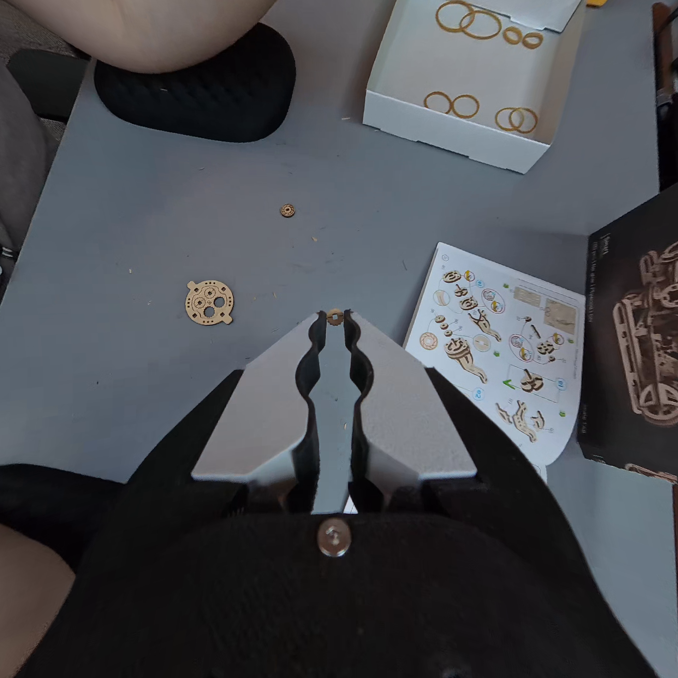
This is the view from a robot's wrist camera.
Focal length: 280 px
How much extra depth does the spot at pixel (55, 390) have over the spot at pixel (306, 660)?
Options: 1.9 inches | 1.0 inches | 3.9 inches | 7.7 inches
-> 7.7 inches
What's the depth of the spot at pixel (122, 390) in this frame?
Options: 9.3 inches | 13.6 inches
-> 9.3 inches
For this image, determine the depth of the spot at pixel (631, 150).
Options: 18.1 inches | 11.2 inches
-> 11.2 inches
Estimate the distance from the camera to the spot at pixel (212, 386).
Options: 9.4 inches | 18.1 inches | 34.8 inches
-> 9.4 inches
